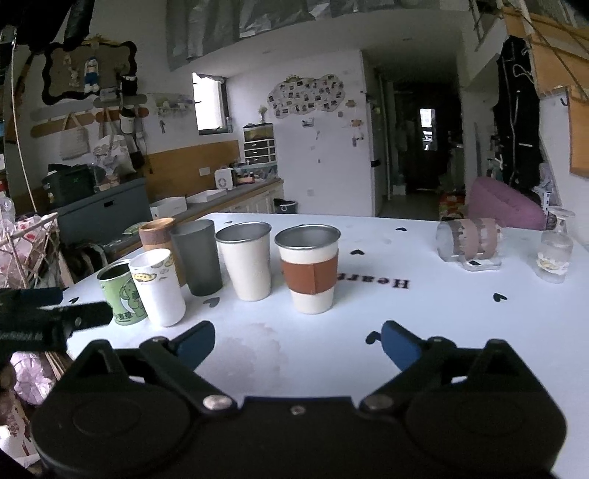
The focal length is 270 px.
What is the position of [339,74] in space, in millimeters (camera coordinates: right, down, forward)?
(404, -1882, 2376)

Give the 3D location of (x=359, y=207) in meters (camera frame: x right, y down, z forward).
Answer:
(0.642, -0.530, 2.922)

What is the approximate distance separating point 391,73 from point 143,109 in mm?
3121

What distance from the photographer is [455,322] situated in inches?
11.68

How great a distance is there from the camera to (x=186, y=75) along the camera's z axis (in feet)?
7.290

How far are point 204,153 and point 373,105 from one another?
1924 mm

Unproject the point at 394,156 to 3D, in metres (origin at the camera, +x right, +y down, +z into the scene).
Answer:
(1.426, -1.516, 3.810)

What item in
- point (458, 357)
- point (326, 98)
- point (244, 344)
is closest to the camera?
point (458, 357)

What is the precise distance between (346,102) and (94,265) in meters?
2.623

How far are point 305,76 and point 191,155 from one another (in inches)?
58.59

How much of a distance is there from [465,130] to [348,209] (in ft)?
5.116

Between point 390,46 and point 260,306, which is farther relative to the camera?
point 390,46

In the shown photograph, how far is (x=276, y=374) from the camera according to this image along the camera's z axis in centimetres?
26.2

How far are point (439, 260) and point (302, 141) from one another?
2.730 metres

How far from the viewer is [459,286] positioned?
0.368m

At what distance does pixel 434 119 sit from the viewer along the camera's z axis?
11.806 feet

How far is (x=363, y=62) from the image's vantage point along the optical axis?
88.54 inches

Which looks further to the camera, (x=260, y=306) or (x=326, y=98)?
(x=326, y=98)

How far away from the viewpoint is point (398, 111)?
12.330 feet

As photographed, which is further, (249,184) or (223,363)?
(249,184)

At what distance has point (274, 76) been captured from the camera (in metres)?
2.644

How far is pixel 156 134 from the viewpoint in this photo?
207.7 cm

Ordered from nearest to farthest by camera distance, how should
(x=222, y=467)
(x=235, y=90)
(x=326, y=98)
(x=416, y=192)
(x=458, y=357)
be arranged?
(x=222, y=467) < (x=458, y=357) < (x=326, y=98) < (x=235, y=90) < (x=416, y=192)
